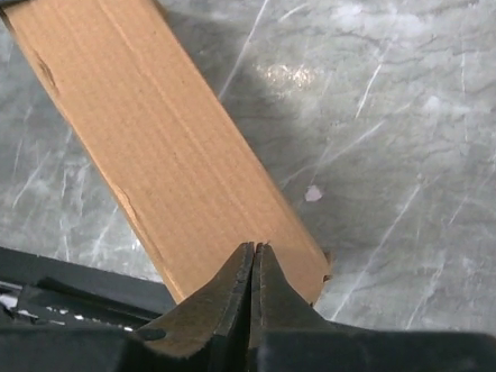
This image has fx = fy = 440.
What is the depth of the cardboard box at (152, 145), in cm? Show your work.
True size ~ 5.5 cm
Endpoints: (104, 178), (218, 102)
Size in pixels = sqrt((218 - 104)**2 + (178 - 102)**2) = 137 px
Depth = focal length * true size / size in pixels = 440 * 5.5 / 137 = 17.7 cm
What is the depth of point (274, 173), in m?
0.261
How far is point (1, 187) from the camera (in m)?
0.313
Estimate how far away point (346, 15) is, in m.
0.243
